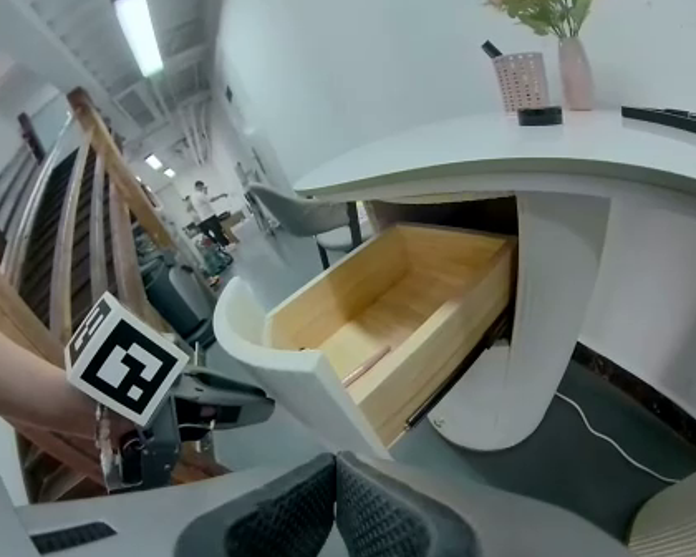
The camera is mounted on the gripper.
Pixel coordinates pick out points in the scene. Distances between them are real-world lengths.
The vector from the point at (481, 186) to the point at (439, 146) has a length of 4 inches.
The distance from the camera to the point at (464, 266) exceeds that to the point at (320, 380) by 10 inches.
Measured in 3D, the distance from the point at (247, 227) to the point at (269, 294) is 100 inches.
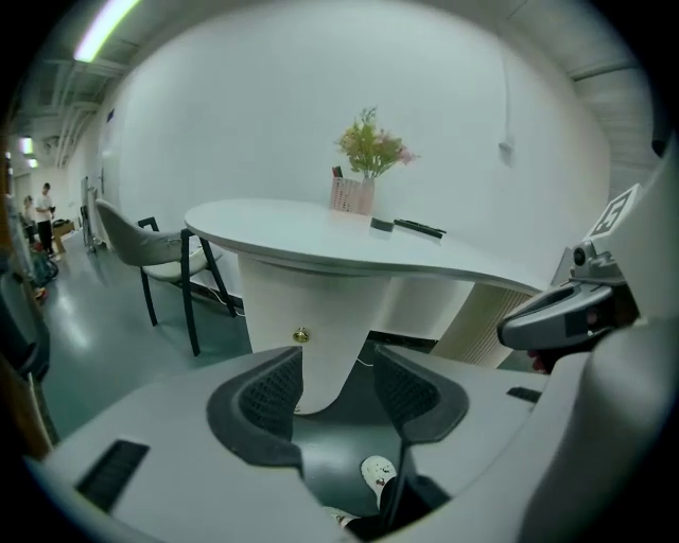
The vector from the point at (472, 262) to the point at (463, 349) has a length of 19 inches.
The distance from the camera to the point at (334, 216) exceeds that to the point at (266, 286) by 5 inches.
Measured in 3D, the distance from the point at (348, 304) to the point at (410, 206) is 25 inches.
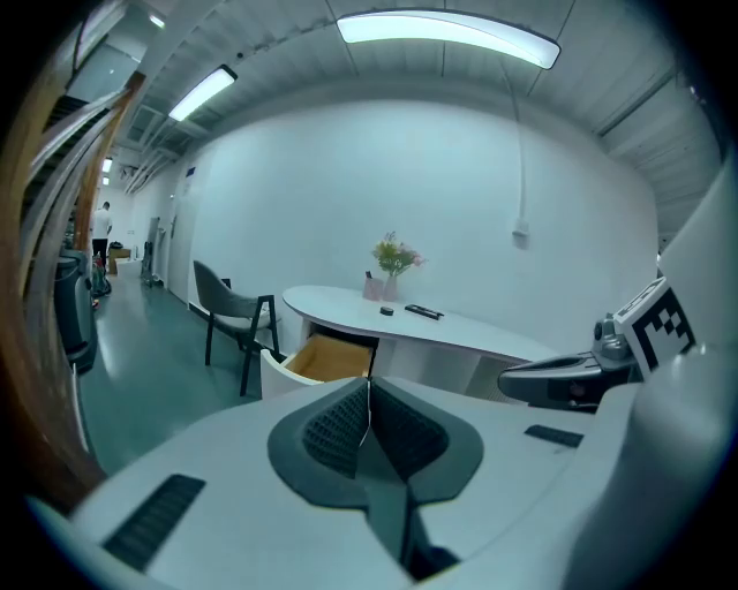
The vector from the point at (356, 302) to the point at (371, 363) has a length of 10 inches.
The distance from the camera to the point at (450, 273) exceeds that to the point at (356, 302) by 9 inches.
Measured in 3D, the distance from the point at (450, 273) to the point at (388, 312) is 22 inches.
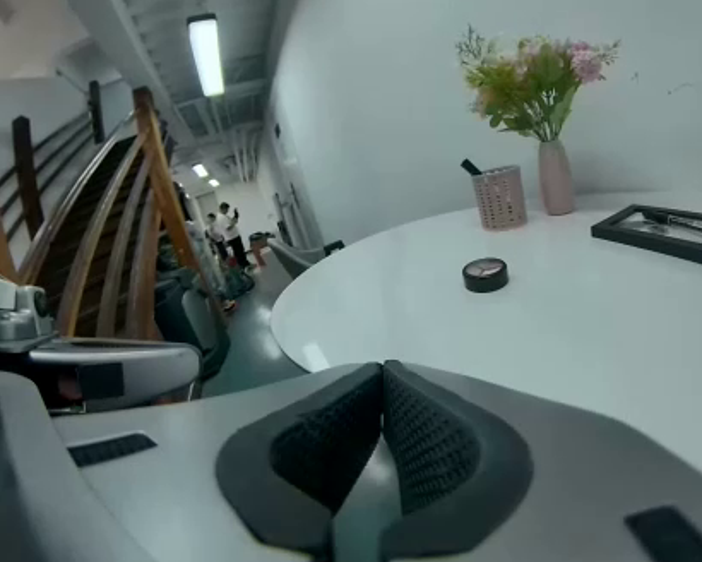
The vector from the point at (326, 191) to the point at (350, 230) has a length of 17 inches.
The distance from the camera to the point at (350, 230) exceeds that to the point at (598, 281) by 67 inches.
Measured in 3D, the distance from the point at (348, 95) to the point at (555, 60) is 45 inches.
